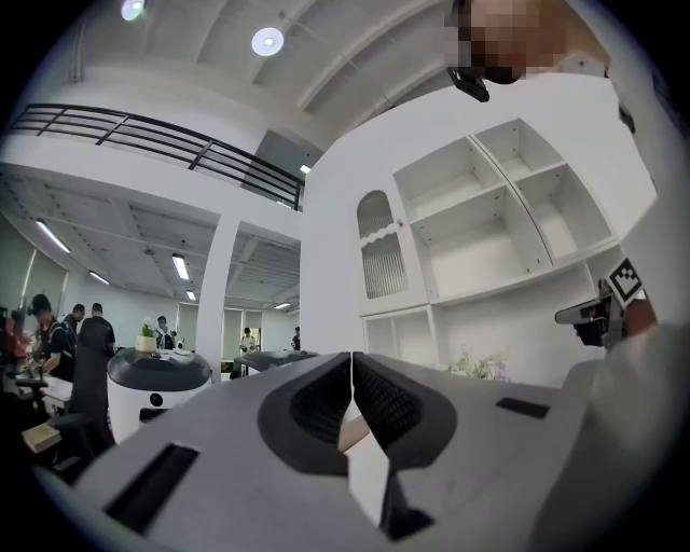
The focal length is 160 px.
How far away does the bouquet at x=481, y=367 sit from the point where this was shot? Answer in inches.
roughly 7.3in
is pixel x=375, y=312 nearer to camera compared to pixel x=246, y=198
yes
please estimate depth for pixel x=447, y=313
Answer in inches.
roughly 27.1in
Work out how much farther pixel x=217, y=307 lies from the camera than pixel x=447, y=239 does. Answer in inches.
roughly 17.5in
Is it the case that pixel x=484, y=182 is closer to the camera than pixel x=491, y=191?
no
